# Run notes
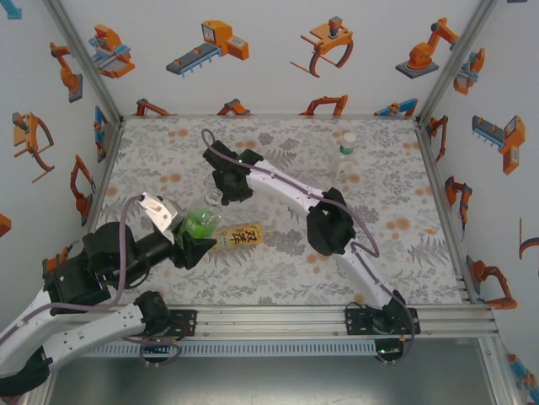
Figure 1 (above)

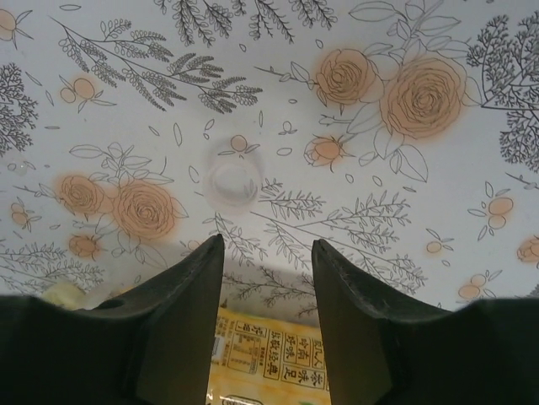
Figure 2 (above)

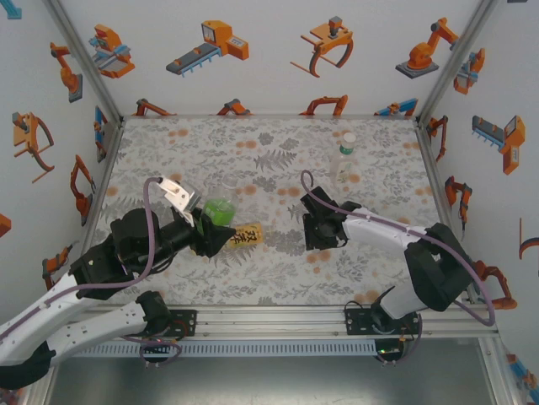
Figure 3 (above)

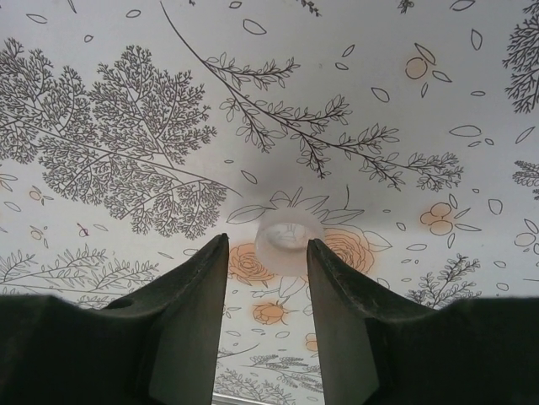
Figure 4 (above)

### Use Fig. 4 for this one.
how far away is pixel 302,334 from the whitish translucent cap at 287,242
about 0.071 m

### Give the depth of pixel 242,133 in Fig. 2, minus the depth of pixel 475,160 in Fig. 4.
0.052 m

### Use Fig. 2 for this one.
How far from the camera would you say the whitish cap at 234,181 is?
about 0.195 m

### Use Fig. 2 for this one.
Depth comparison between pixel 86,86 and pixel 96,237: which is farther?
pixel 96,237

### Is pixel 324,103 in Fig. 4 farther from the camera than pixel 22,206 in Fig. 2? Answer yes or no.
no

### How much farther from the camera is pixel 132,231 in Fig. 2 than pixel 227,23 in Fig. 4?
0.102 m

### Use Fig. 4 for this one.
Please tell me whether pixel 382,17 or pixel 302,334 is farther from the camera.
pixel 302,334

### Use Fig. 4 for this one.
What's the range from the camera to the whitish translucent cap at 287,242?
about 0.164 m

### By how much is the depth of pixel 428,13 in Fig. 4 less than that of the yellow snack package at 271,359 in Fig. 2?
0.084 m

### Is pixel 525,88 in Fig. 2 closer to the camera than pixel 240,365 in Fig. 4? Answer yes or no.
yes

